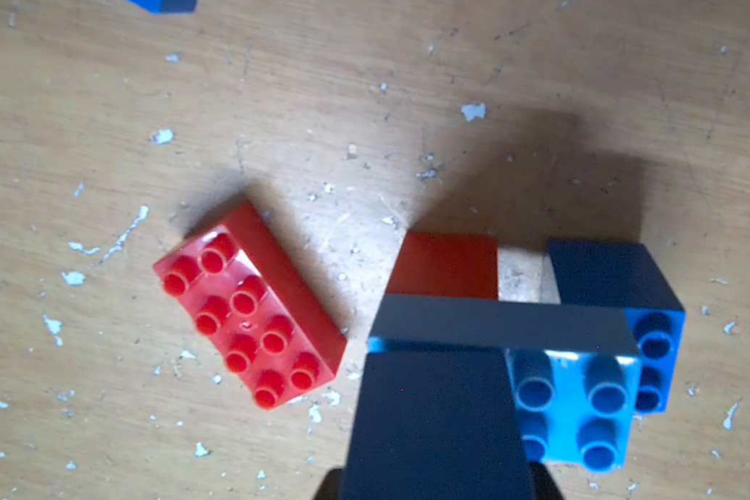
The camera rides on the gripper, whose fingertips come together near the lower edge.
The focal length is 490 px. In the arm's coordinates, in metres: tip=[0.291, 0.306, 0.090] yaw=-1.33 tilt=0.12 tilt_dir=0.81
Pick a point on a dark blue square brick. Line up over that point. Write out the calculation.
Dark blue square brick: at (434, 431)
Spot straight below the gripper: (421, 494)
Offset right in the image ~ 0.002 m
Offset up in the image ~ 0.020 m
Image right, in the arm's axes = (cos(yaw), sin(yaw)) = (cos(-1.33), sin(-1.33)) = (0.238, -0.971)
Image up, in the arm's axes = (-sin(yaw), cos(yaw)) = (0.971, 0.238)
Move = offset right * image right + offset up * image up = 0.002 * (0.238, -0.971) + 0.020 * (0.971, 0.238) = (0.020, 0.003) m
New position = tip + move = (0.291, 0.306) + (0.020, 0.003) = (0.311, 0.309) m
Length of the move = sqrt(0.020**2 + 0.003**2) = 0.02022 m
Lined up before moving (within 0.02 m)? 0.02022 >= 0.02, so no
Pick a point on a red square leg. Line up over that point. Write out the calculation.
Red square leg: at (445, 269)
Spot straight below the gripper: (421, 494)
Offset right in the image ~ 0.003 m
Offset up in the image ~ 0.016 m
Image right, in the arm's axes = (cos(yaw), sin(yaw)) = (cos(-1.33), sin(-1.33)) = (0.238, -0.971)
Image up, in the arm's axes = (-sin(yaw), cos(yaw)) = (0.971, 0.238)
Move = offset right * image right + offset up * image up = 0.003 * (0.238, -0.971) + 0.016 * (0.971, 0.238) = (0.016, 0.001) m
New position = tip + move = (0.291, 0.306) + (0.016, 0.001) = (0.307, 0.307) m
Length of the move = sqrt(0.016**2 + 0.001**2) = 0.016 m
Lined up before moving (within 0.02 m)? 0.016 < 0.02, so yes
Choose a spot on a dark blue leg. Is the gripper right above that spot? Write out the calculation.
Dark blue leg: at (611, 276)
Spot straight below the gripper: (421, 494)
Offset right in the image ~ 0.051 m
Offset up in the image ~ 0.016 m
Image right, in the arm's axes = (cos(yaw), sin(yaw)) = (cos(-1.33), sin(-1.33)) = (0.238, -0.971)
Image up, in the arm's axes = (-sin(yaw), cos(yaw)) = (0.971, 0.238)
Move = offset right * image right + offset up * image up = 0.051 * (0.238, -0.971) + 0.016 * (0.971, 0.238) = (0.028, -0.046) m
New position = tip + move = (0.291, 0.306) + (0.028, -0.046) = (0.319, 0.260) m
Length of the move = sqrt(0.028**2 + (-0.046)**2) = 0.054 m
Lined up (within 0.02 m)? 0.054 >= 0.02, so no
